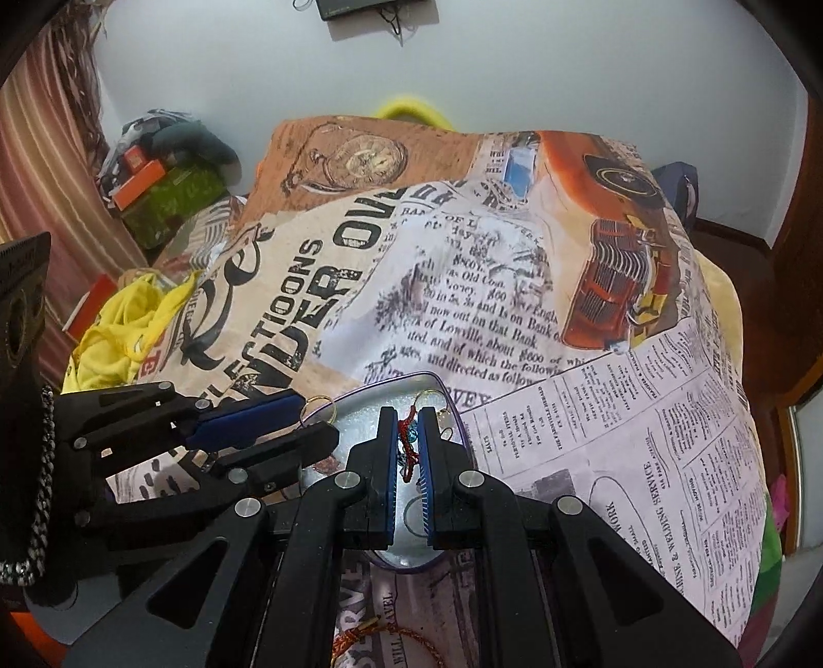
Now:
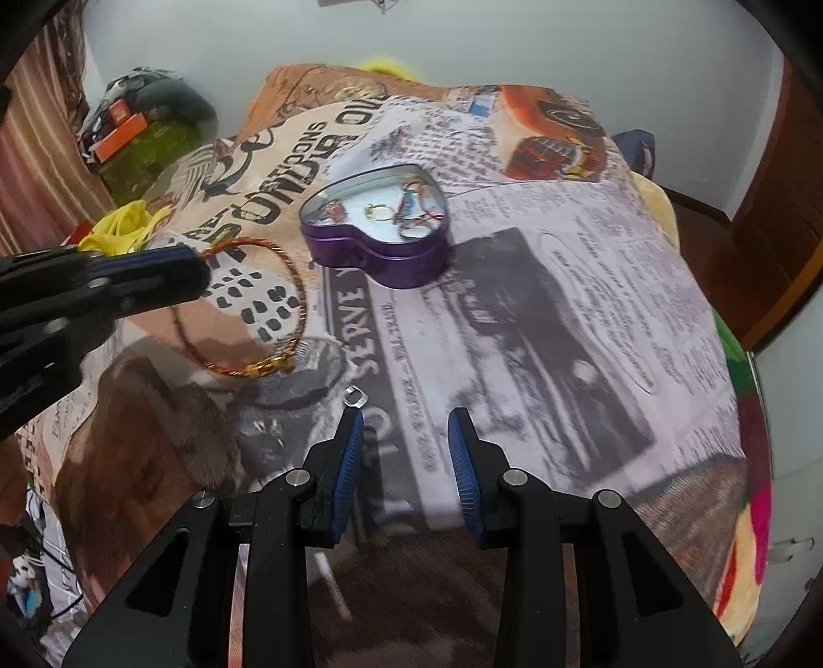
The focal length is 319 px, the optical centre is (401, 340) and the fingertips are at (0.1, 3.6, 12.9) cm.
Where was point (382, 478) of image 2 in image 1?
out of view
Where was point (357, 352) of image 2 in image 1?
[354, 646]
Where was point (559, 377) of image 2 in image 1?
out of view
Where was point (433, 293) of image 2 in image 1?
[442, 587]
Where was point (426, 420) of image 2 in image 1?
out of view
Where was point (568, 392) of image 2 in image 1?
out of view
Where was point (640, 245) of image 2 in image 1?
[714, 452]
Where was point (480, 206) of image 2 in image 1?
[524, 423]
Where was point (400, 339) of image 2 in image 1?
[400, 643]
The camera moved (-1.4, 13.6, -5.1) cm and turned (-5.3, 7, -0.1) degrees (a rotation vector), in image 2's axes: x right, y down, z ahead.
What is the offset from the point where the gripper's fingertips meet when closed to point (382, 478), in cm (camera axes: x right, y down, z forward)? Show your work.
Same point in image 1: out of view, so can't triangulate
Depth: about 12.1 cm
Right of the camera: about -0.8 cm
Down from the camera: about 5.6 cm
From the fingertips = (right, down, depth) - fingertips = (-0.8, 5.6, 12.1) - (0.1, 3.6, 12.9) = (-0.9, 2.0, -0.8) cm
If I closed now, would that point be between the fingertips? maybe
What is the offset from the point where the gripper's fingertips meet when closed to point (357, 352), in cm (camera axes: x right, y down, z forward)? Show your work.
Same point in image 1: (354, 646)
Lens distortion: too large to triangulate
Depth: about 16.1 cm
Right of the camera = (x - centre x) * depth / focal length = (357 - 401) * 16.1 / 319 = -2.2 cm
Down from the camera = (y - centre y) * depth / focal length = (352 - 340) * 16.1 / 319 = 0.6 cm
From the fingertips = (right, down, depth) - fingertips = (-2.2, 0.6, 16.1) - (0.1, 3.6, 12.9) = (-2.3, -3.0, 3.2) cm
If I closed now, would that point be between the fingertips? no
